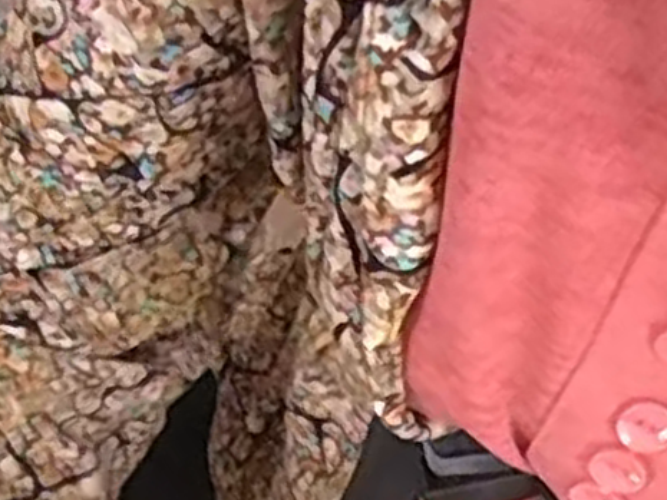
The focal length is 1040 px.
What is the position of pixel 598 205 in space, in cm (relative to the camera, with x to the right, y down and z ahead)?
(5.3, -0.9, 22.6)

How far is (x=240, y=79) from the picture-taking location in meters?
0.303

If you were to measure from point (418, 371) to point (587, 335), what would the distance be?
44mm

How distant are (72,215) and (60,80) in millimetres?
47

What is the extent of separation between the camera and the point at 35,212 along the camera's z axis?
0.322m

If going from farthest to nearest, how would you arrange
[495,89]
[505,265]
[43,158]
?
[43,158]
[505,265]
[495,89]

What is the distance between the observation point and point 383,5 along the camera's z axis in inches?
8.46

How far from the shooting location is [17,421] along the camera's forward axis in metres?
0.310

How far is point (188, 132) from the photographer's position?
1.007 feet

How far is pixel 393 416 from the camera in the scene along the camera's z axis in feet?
0.917

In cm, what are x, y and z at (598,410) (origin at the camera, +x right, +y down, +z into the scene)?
(6.1, 3.8, 25.5)

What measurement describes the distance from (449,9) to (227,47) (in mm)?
90

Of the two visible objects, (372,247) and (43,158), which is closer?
(372,247)

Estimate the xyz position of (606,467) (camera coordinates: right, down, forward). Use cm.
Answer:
(6.4, 5.2, 25.8)

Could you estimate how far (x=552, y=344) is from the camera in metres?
0.248

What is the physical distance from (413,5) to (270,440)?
9.98 inches

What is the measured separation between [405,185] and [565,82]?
0.139ft

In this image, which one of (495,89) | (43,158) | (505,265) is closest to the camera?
(495,89)

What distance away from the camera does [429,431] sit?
291 mm

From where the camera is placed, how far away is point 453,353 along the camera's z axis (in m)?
0.256

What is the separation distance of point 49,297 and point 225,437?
143mm

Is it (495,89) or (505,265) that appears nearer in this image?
(495,89)
